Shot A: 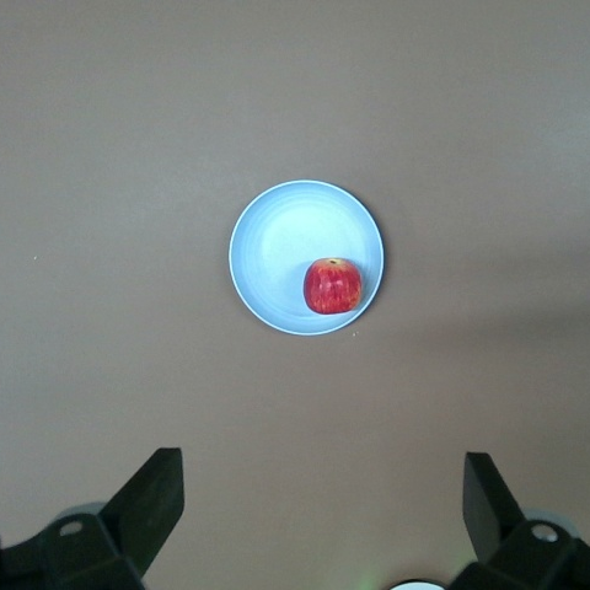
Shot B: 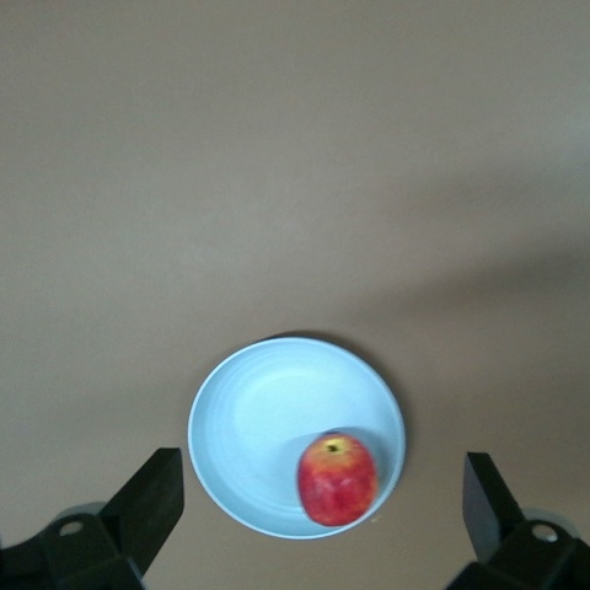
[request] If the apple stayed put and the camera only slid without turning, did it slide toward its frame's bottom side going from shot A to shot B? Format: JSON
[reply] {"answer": "no"}
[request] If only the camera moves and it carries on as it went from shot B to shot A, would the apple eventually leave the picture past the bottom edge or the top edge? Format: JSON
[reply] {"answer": "the top edge"}
